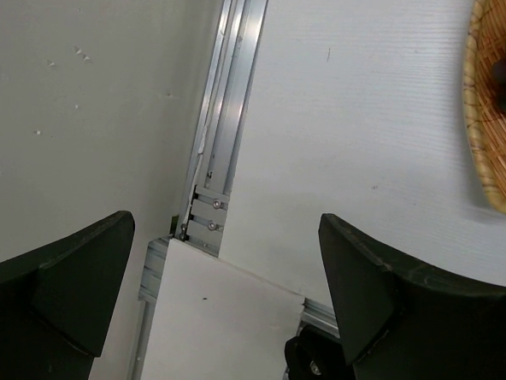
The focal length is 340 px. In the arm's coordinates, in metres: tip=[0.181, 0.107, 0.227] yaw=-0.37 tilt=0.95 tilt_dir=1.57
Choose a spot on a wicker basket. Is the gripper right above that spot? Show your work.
Wicker basket: at (491, 127)
Going straight down, the gripper lands at: (327, 193)
Error right in the image ≈ 0.132 m
Error up in the image ≈ 0.056 m
Image right, in the arm's axes = (cos(yaw), sin(yaw)) = (cos(-0.37), sin(-0.37)) = (0.932, -0.362)
Image up, in the arm's axes = (-sin(yaw), cos(yaw)) = (0.362, 0.932)
Move = error right × image right + error up × image up = 0.132 × (0.932, -0.362) + 0.056 × (0.362, 0.932) = (0.143, 0.004) m
Target = tip + move = (0.181, 0.107) + (0.143, 0.004) = (0.324, 0.111) m
Distance to move = √(0.143² + 0.004²) = 0.143 m
Lined up (within 0.02 m)? 0.143 ≥ 0.02, so no
